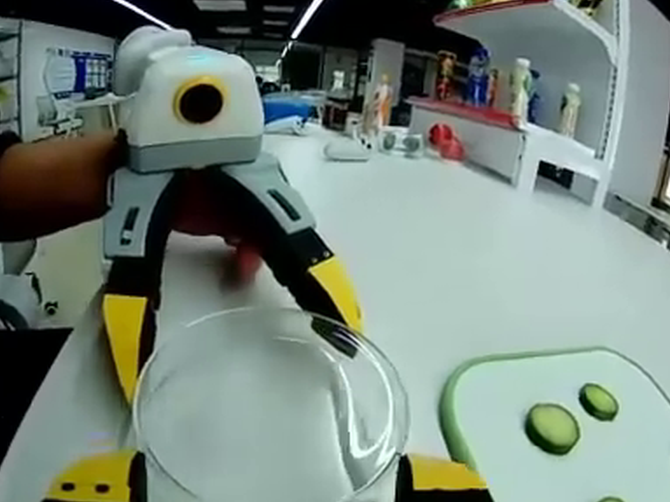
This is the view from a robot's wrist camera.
Give the 3D distance separating the spot at pixel [548, 49] and the lid at pixel [268, 410].
[A] 134.5 cm [B] 70.1 cm [C] 36.6 cm [D] 19.1 cm
[A] 134.5 cm
Which of these two is further from the camera: the lid at pixel [268, 410], the spot at pixel [427, 74]?
[A] the lid at pixel [268, 410] [B] the spot at pixel [427, 74]
[B] the spot at pixel [427, 74]
how far away is the spot at pixel [200, 154] from the camera in this shot
[A] 19.0 cm [B] 40.5 cm [C] 4.2 cm [D] 8.9 cm
[A] 19.0 cm
Which one is more in the foreground, the spot at pixel [240, 259] or the spot at pixel [18, 49]?
[A] the spot at pixel [18, 49] [B] the spot at pixel [240, 259]
[B] the spot at pixel [240, 259]
Estimate depth: the spot at pixel [83, 91].
[A] 252.2 cm [B] 527.9 cm [C] 364.8 cm [D] 763.8 cm
[B] 527.9 cm
If you stretched a string from the spot at pixel [200, 154] straight to the spot at pixel [18, 49], how long would it be?
[A] 521.3 cm [B] 1017.5 cm [C] 1986.2 cm [D] 3876.8 cm
[A] 521.3 cm
How much distance separates the camera from the spot at pixel [555, 354]?
[A] 21.7 cm [B] 13.8 cm
[A] 21.7 cm
